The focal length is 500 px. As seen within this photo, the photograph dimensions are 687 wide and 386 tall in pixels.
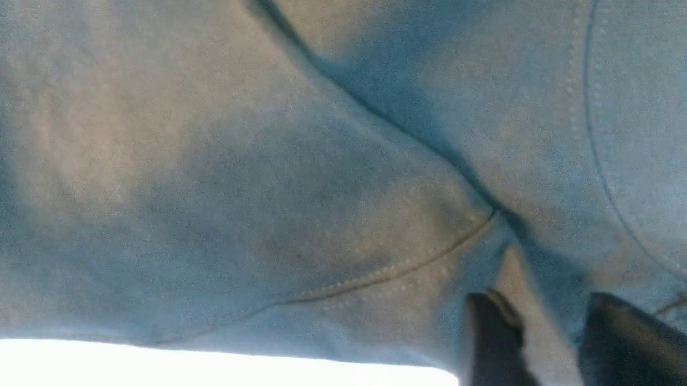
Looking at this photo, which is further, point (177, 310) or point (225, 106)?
point (177, 310)

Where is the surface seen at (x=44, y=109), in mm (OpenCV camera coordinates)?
(-88, -24, 151)

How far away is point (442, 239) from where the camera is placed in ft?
0.474

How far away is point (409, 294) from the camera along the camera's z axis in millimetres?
154

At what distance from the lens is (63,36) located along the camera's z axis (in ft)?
0.458

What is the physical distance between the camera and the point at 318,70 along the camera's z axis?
130 mm

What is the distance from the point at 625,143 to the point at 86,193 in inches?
6.06

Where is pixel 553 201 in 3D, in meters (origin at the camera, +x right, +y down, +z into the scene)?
(0.056, 0.002, 0.134)

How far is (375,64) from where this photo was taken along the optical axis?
0.127 metres

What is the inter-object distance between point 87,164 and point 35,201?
0.023 m

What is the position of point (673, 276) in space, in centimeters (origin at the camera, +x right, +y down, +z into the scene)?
(9.4, 2.4, 14.1)

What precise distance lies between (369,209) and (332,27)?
0.050 m

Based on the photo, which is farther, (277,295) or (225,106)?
(277,295)

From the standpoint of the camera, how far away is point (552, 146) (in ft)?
0.422

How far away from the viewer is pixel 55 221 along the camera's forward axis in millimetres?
162

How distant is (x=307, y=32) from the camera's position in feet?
0.413

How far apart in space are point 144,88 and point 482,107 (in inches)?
3.62

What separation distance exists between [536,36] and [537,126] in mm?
22

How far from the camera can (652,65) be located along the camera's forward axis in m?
0.115

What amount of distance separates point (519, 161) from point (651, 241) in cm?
4.5

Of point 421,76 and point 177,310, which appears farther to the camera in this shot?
point 177,310
